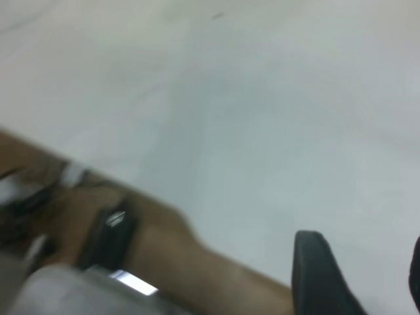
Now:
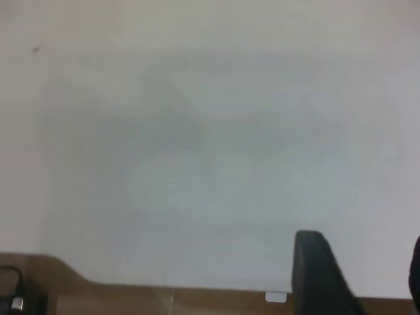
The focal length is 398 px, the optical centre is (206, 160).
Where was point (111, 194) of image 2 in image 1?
[238, 179]
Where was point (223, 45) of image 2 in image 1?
[391, 62]
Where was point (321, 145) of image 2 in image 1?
out of view
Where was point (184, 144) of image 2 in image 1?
[320, 153]
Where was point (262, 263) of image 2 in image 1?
[365, 294]
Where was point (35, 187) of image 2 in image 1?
[174, 151]
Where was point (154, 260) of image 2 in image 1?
[261, 253]
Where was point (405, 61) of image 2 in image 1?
out of view
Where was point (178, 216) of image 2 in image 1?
[294, 221]
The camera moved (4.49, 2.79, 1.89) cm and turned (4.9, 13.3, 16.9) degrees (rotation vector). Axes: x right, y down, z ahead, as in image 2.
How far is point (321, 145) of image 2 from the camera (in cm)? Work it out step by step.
Match in image 1: out of view, so can't triangulate
Depth by eye ≈ 44.0 cm
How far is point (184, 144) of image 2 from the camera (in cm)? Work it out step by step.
Match in image 1: (320, 153)
Lens distortion: small
With the camera's turn undone = (320, 153) rotated by (-4.9, -13.3, -16.9) degrees = (224, 168)
Disparity in x = 224 - 184 = 40 px
Pixels from centre = 224 - 206 = 18 px
Depth = (focal length × move right - pixels from centre × move ahead) / disparity = (398 × 4.49 - 18 × 1.89) / 40 = (1787.02 - 34.02) / 40 = 1753 / 40 = 43.8 cm
